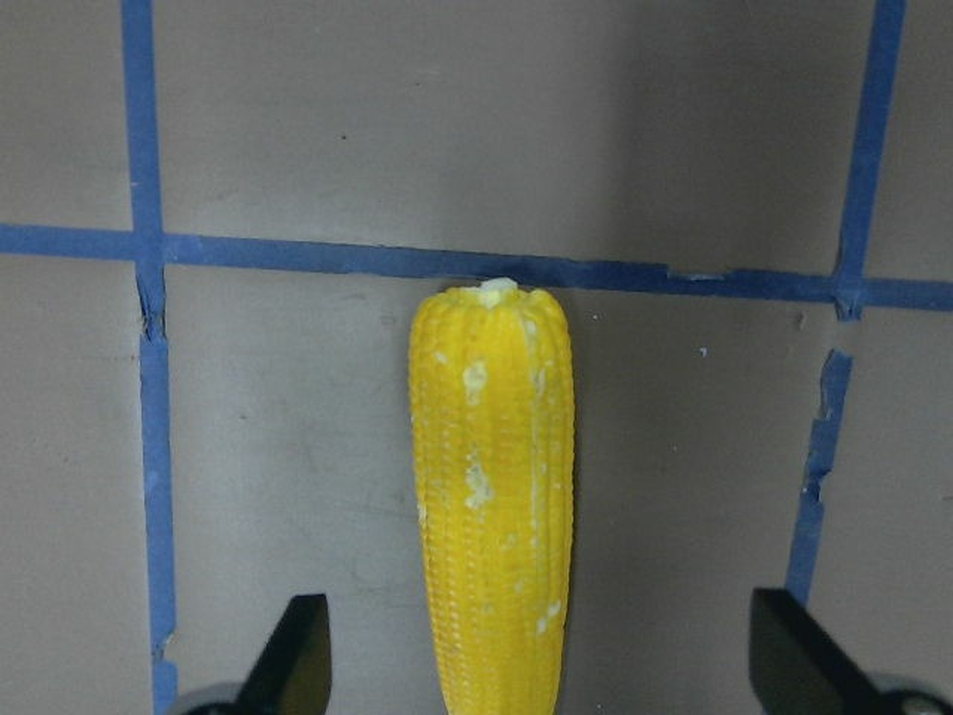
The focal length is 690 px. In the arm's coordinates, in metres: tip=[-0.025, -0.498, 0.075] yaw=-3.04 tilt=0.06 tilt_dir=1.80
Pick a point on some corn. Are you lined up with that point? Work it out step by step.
Corn: pixel (492, 364)
Going straight down, the gripper lands at: (522, 526)
Gap right in the image ~ -0.008 m
Gap up in the image ~ 0.050 m
Image right, in the arm's axes = (cos(yaw), sin(yaw)) = (cos(-3.04), sin(-3.04)) = (-0.995, -0.101)
Image up, in the arm's axes = (-sin(yaw), cos(yaw)) = (0.101, -0.995)
Move = gap right * image right + gap up * image up = -0.008 * (-0.995, -0.101) + 0.050 * (0.101, -0.995) = (0.013, -0.049) m
Target = tip + move = (-0.025, -0.498) + (0.013, -0.049) = (-0.012, -0.547) m
Distance to move = sqrt(0.013**2 + (-0.049)**2) = 0.051 m
Lined up (within 0.02 m)? 0.051 >= 0.02, so no
